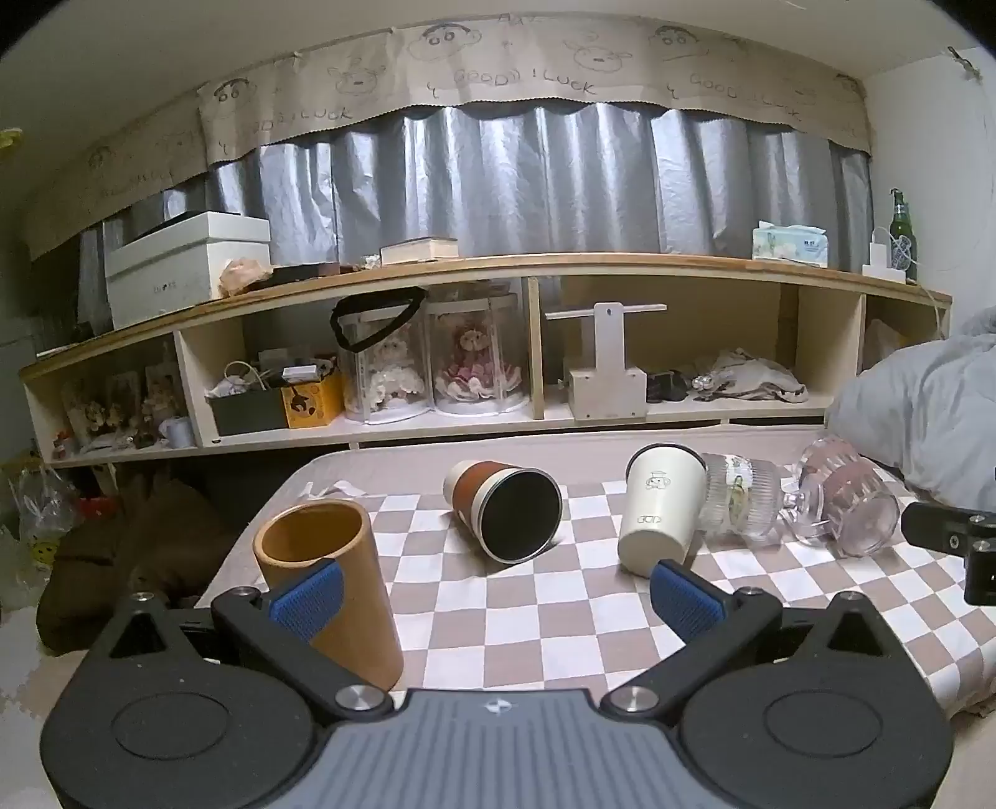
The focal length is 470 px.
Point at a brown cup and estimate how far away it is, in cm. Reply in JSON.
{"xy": [505, 508], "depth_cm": 39.8}
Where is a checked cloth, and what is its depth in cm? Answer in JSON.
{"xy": [530, 617], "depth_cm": 34.0}
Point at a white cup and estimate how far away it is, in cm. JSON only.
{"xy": [662, 512], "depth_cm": 35.4}
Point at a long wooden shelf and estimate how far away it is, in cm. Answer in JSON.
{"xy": [561, 265], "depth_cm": 71.0}
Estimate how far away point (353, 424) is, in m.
0.88
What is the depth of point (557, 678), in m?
0.28
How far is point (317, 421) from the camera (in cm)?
89.5
